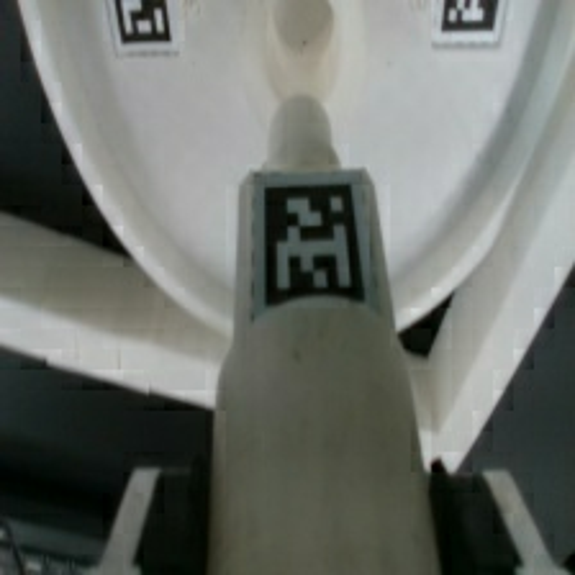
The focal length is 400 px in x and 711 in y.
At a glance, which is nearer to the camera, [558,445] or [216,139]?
[216,139]

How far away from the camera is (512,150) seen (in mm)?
167

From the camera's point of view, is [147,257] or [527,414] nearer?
[147,257]

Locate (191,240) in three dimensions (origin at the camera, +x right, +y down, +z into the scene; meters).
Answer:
(-0.049, -0.012, 0.200)

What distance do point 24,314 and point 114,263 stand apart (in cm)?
4.2

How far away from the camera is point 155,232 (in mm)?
193

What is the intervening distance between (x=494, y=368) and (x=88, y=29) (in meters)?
0.197

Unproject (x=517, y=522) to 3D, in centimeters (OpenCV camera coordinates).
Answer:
(4.0, 2.4, 7.3)

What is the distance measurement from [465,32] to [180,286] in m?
0.139

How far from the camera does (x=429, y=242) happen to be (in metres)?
0.192

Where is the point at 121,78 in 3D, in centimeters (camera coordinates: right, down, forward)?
(-7.1, -4.8, 17.0)

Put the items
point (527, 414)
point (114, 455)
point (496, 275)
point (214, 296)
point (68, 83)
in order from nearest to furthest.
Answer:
point (68, 83) → point (496, 275) → point (214, 296) → point (527, 414) → point (114, 455)

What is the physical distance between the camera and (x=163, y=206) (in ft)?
0.633

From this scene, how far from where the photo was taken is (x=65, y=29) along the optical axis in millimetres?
158

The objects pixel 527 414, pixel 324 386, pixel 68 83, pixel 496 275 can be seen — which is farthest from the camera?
pixel 527 414

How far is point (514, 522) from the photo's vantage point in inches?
2.86

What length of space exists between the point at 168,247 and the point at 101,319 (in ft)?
0.123

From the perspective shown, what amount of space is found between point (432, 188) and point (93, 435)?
0.238 m

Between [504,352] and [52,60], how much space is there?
0.672 feet

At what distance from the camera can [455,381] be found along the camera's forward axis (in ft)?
0.686

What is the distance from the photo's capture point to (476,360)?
19.6 cm

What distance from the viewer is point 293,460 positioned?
66mm

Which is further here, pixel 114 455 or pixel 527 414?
pixel 114 455
